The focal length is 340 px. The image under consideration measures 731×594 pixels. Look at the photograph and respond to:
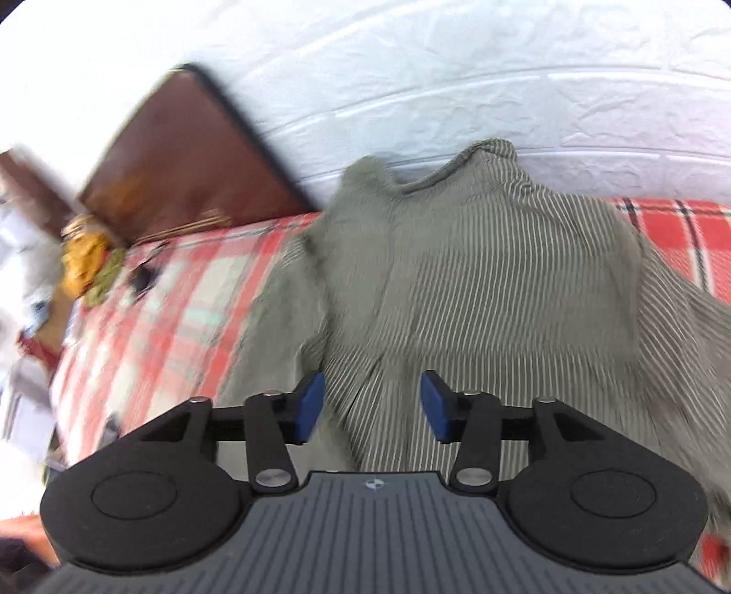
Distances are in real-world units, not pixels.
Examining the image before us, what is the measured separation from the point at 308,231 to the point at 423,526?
327 mm

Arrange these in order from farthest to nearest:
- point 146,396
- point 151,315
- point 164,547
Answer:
1. point 151,315
2. point 146,396
3. point 164,547

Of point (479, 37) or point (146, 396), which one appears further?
point (146, 396)

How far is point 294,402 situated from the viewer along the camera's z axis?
0.098 meters

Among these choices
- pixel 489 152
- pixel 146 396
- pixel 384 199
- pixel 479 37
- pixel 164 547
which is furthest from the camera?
pixel 146 396

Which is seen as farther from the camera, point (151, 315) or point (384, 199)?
point (151, 315)

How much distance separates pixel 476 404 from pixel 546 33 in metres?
0.254

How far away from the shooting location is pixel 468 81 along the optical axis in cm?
23.3

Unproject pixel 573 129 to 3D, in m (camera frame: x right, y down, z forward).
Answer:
(0.174, -0.142, 0.231)

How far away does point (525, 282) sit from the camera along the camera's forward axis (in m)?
0.211

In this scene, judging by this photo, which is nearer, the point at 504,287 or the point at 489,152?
the point at 504,287

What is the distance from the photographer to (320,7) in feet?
0.666

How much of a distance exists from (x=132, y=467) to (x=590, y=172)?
1.188 feet

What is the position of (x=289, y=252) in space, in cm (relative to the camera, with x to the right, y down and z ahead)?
(-8.5, -4.4, 35.1)

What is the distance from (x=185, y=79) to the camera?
0.918 feet

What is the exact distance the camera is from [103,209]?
683 mm

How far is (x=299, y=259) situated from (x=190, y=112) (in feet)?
0.763

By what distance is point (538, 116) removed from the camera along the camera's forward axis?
0.236 meters

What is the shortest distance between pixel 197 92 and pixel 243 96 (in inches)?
2.22

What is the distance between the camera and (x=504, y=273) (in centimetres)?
22.2

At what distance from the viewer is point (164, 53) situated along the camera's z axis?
0.857 ft

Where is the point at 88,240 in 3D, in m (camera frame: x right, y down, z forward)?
(-0.805, -0.156, 0.721)

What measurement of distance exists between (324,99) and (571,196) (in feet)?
0.786
